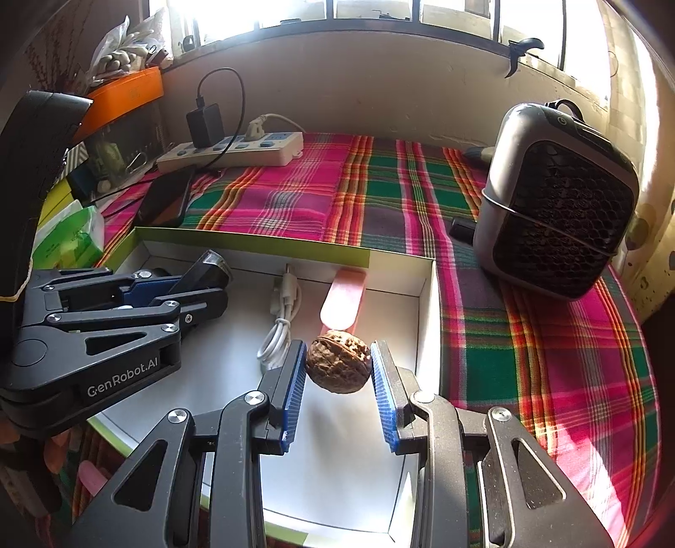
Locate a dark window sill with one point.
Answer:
[380, 26]

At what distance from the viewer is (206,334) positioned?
0.150m

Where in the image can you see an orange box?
(126, 94)

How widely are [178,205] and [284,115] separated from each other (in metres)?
0.286

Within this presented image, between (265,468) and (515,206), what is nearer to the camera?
(265,468)

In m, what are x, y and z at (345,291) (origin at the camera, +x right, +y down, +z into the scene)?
(0.005, 0.005, 0.140)

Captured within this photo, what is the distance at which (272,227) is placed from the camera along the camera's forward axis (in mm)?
218

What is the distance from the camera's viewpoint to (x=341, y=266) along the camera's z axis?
0.519ft

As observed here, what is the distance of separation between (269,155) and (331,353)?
285mm

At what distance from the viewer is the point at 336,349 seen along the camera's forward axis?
0.109 m

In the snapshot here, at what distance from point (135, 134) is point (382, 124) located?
502 millimetres

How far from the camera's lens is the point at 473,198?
256 mm

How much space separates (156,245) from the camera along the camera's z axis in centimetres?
18.7

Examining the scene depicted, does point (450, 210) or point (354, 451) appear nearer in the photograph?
point (354, 451)

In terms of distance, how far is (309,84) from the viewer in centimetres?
35.5

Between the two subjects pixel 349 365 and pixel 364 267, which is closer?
pixel 349 365

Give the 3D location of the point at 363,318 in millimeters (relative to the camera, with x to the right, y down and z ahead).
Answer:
(17, 21, 156)

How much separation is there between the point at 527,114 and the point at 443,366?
0.158m

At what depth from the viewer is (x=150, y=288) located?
0.426ft

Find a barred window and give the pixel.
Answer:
(422, 8)
